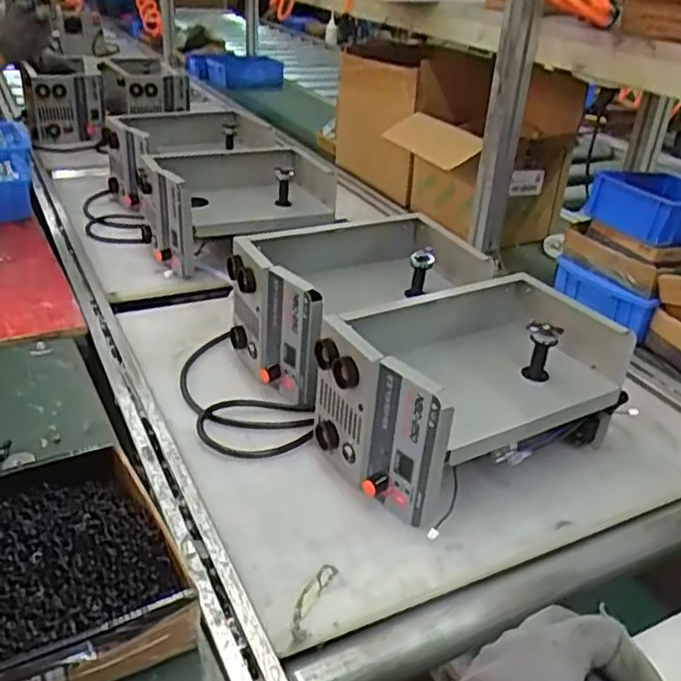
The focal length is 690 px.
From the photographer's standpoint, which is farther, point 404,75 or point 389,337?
point 404,75

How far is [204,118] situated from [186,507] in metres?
0.93

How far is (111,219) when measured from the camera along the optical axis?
1.25 metres

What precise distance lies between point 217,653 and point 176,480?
20.6 centimetres

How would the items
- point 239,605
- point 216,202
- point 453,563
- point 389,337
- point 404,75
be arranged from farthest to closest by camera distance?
point 404,75 > point 216,202 > point 389,337 > point 453,563 > point 239,605

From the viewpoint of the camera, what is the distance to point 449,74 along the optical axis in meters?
1.34

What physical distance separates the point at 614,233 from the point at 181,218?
0.65m

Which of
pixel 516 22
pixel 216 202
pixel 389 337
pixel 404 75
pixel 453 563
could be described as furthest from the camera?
pixel 404 75

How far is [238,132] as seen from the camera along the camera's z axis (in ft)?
4.61

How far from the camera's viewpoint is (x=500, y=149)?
1.12m

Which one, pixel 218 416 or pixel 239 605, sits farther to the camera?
pixel 218 416

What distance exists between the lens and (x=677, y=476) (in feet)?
2.50

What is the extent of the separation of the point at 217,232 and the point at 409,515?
0.63 metres

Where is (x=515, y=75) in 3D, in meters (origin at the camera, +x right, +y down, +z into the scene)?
(0.267, -0.406, 1.060)

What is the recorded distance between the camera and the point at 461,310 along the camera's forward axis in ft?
2.59

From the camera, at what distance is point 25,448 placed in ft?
2.32

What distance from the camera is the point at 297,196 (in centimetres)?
119.9

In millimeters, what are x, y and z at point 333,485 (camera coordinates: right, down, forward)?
(-8, 147, 702)

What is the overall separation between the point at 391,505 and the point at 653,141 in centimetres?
92.4

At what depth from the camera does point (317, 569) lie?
23.99 inches

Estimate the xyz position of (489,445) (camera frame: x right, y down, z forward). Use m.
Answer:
(0.141, 0.099, 0.657)

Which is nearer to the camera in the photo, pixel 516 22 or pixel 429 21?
pixel 516 22

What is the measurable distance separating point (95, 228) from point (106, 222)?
0.075 ft
